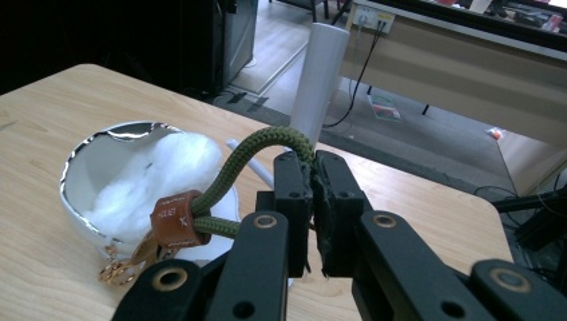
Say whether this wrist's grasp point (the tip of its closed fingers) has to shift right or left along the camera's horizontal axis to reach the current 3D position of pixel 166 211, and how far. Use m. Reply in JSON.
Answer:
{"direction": "left", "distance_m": 0.061}

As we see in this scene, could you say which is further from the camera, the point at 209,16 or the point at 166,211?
the point at 209,16

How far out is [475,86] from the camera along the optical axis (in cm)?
129.7

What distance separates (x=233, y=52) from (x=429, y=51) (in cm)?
105.1

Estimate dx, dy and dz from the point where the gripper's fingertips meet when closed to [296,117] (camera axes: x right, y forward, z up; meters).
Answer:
(-0.001, 0.062, 0.035)

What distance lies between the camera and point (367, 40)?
132.5cm

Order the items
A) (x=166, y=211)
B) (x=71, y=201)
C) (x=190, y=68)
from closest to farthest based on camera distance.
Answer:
(x=166, y=211), (x=71, y=201), (x=190, y=68)

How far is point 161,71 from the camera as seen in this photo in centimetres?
146.4

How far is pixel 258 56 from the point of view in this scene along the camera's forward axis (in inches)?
89.97

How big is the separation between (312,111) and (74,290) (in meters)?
0.28

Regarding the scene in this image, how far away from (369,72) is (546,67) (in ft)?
2.27

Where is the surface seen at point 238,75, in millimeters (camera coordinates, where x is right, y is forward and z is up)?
(-299, 1996, 590)

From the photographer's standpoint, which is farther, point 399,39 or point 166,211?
point 399,39

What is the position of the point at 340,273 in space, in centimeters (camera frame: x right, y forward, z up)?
(1.7, 8.2, -3.2)

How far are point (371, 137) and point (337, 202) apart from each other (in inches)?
67.31

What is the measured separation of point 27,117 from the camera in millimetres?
439

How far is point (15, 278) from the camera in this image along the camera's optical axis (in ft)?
0.89

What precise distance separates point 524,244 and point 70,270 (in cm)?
159.1

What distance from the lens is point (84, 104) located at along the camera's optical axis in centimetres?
48.2

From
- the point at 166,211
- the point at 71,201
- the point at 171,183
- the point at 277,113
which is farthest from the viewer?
the point at 277,113

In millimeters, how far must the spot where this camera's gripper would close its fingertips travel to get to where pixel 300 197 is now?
34

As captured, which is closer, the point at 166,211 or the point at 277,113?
the point at 166,211

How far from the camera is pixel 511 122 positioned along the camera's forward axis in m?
1.34

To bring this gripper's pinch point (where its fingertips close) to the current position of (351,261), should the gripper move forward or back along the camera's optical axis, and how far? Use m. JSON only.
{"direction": "back", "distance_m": 0.031}

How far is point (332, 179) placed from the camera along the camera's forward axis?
86mm

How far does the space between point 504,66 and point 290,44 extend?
175.5 centimetres

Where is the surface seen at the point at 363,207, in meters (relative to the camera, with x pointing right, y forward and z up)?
(0.022, 0.077, -0.012)
